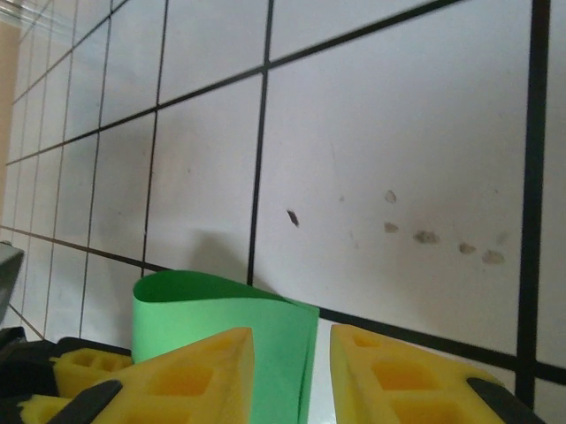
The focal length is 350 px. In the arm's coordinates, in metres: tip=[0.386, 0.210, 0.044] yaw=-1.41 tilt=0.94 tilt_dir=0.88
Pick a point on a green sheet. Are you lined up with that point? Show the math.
Green sheet: pixel (181, 306)
Going straight down, the gripper lands at: (353, 331)
Offset right in the picture ≈ -0.062 m
Offset up in the picture ≈ 0.007 m
Picture right, in the arm's axes = (cos(yaw), sin(yaw)) = (cos(-1.41), sin(-1.41)) = (0.160, -0.987)
Picture up, in the arm's axes = (-sin(yaw), cos(yaw)) = (0.987, 0.160)
Move = offset right · picture right + offset up · picture up = -0.062 · (0.160, -0.987) + 0.007 · (0.987, 0.160) = (-0.003, 0.062) m
Target = tip + move = (0.386, 0.210) + (-0.003, 0.062) = (0.383, 0.272) m
Distance to move = √((-0.003)² + 0.062²) = 0.062 m
Lined up (within 0.02 m)? 0.062 ≥ 0.02, so no
